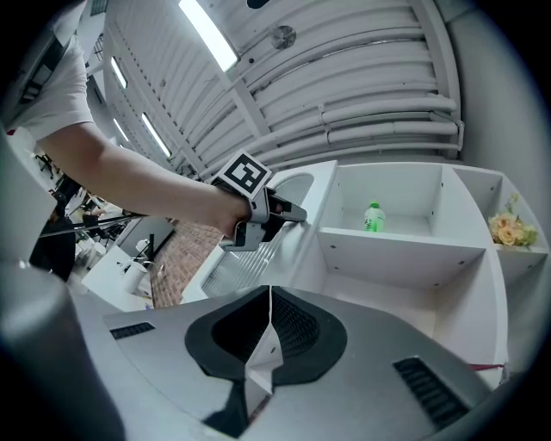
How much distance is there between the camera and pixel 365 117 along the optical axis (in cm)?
82.6

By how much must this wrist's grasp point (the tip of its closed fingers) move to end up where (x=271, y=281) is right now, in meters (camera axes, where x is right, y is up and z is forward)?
(0.004, -0.061, 0.129)

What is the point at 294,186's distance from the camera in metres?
0.482

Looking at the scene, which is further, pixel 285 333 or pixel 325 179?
pixel 325 179

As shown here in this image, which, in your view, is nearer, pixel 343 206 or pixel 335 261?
pixel 335 261

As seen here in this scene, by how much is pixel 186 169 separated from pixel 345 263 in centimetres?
377.8

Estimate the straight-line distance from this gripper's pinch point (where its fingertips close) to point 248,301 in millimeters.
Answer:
29

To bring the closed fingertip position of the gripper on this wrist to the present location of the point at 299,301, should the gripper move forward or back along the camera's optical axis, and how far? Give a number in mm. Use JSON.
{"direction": "back", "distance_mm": 27}

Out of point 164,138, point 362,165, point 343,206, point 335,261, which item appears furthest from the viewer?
point 164,138

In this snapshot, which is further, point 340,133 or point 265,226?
point 340,133

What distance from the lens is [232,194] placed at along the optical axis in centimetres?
19.3

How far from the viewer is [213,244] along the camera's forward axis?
3.506 feet

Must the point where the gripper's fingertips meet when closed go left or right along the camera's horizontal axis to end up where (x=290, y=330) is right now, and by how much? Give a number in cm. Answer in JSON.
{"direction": "right", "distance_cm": 1.9}

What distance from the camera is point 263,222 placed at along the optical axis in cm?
20.9

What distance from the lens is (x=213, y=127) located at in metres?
1.730

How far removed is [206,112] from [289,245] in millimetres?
2386

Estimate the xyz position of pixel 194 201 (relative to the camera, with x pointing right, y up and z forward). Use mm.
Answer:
(-108, 27, 160)

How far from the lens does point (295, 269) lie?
9.33 inches

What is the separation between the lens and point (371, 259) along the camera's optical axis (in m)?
0.267

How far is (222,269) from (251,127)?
5.055ft

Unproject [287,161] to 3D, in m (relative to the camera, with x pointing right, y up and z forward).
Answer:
(0.143, 0.621, 1.265)

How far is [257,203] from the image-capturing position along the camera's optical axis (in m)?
0.194

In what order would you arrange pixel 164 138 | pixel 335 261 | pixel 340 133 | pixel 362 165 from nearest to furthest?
pixel 335 261, pixel 362 165, pixel 340 133, pixel 164 138

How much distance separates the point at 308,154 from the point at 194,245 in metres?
1.467

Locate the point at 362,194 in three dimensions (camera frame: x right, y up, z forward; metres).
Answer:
(0.365, 0.112, 0.463)

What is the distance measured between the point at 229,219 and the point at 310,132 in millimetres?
1359

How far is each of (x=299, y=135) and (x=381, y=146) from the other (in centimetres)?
84.2
